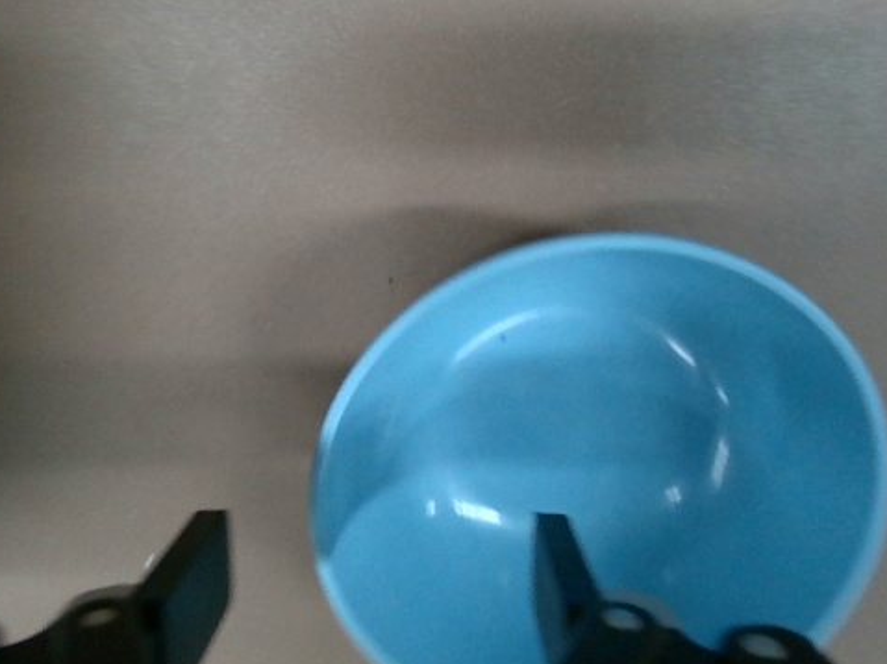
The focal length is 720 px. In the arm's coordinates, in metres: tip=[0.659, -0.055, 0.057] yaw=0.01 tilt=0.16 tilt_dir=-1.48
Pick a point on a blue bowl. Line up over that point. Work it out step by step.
Blue bowl: pixel (647, 389)
Spot straight below the gripper: (384, 499)
Gap right in the image ≈ 0.075 m
Gap up in the image ≈ 0.023 m
Image right, in the arm's axes = (cos(yaw), sin(yaw)) = (cos(0.01), sin(0.01)) = (1.000, 0.010)
Image up, in the arm's axes = (-sin(yaw), cos(yaw)) = (-0.010, 1.000)
Move = gap right × image right + gap up × image up = 0.075 × (1.000, 0.010) + 0.023 × (-0.010, 1.000) = (0.075, 0.024) m
Target = tip + move = (0.659, -0.055) + (0.075, 0.024) = (0.734, -0.031) m
Distance to move = √(0.075² + 0.024²) = 0.079 m
Lined up to begin with (within 0.02 m)? 0.079 ≥ 0.02, so no
